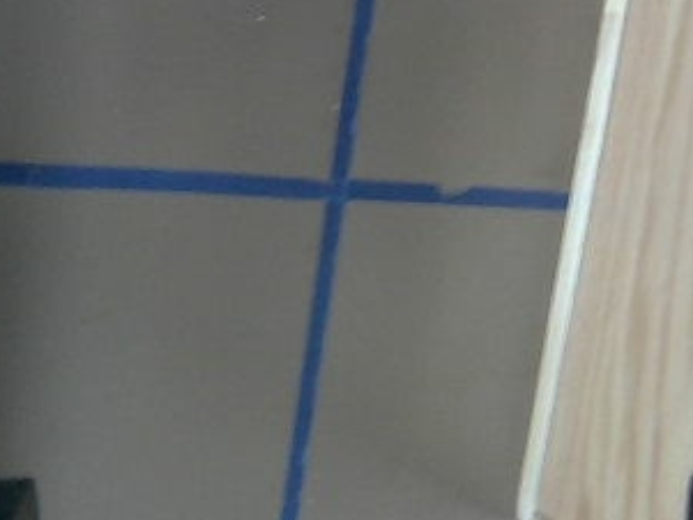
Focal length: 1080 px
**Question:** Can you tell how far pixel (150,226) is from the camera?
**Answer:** 18.4 inches

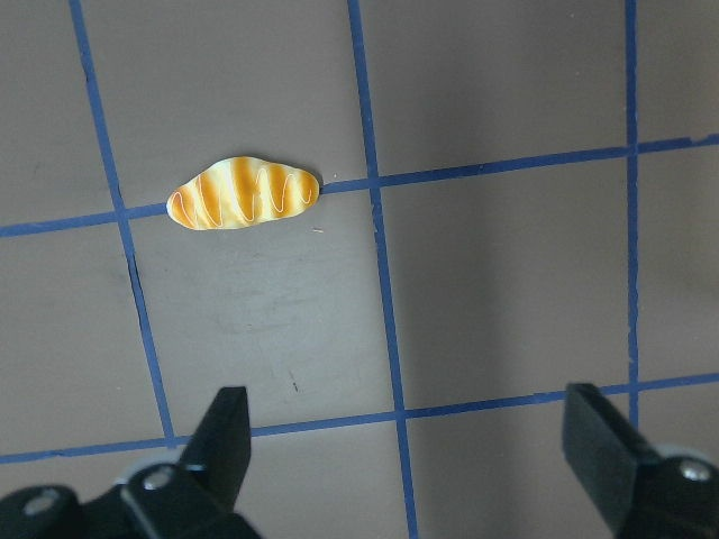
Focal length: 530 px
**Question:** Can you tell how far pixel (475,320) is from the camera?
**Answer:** 20.3 inches

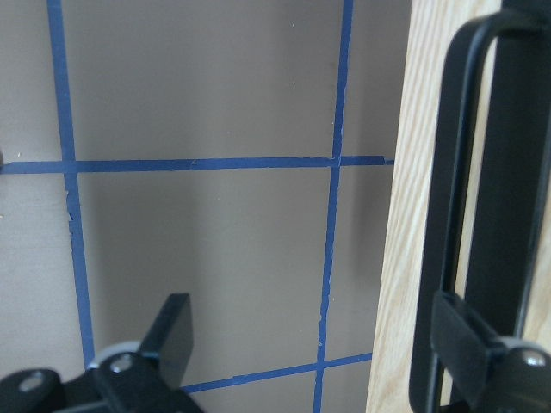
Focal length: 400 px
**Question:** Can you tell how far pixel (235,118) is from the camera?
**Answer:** 14.1 inches

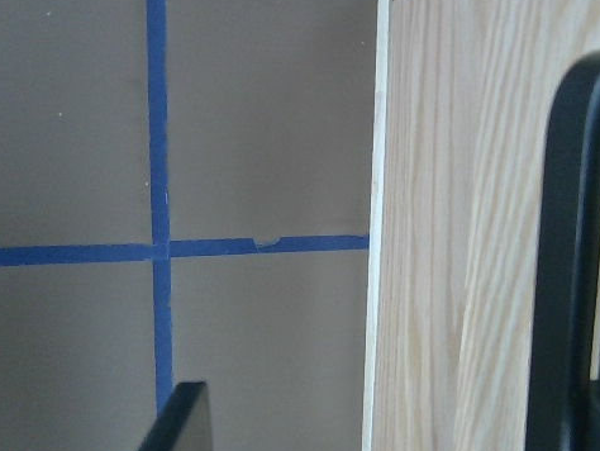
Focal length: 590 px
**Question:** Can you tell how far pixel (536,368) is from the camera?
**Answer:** 5.3 inches

